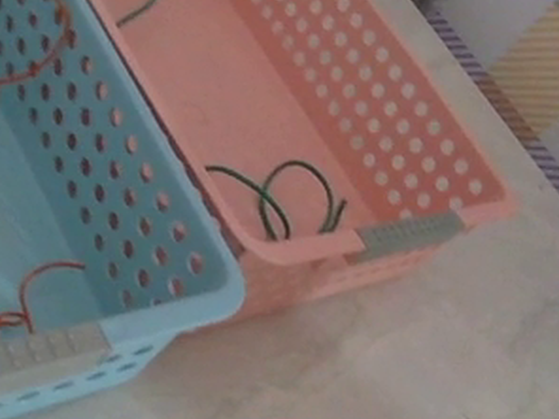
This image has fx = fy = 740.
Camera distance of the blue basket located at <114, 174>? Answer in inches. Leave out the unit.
12.3
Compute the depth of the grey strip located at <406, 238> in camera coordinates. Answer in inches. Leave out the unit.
13.6
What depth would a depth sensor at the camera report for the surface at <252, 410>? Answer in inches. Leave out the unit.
13.3
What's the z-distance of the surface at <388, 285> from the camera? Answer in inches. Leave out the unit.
17.8
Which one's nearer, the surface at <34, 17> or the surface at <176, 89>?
surface at <34, 17>
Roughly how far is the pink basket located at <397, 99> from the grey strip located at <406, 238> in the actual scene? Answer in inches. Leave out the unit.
5.9
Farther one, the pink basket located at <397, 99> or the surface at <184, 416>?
pink basket located at <397, 99>
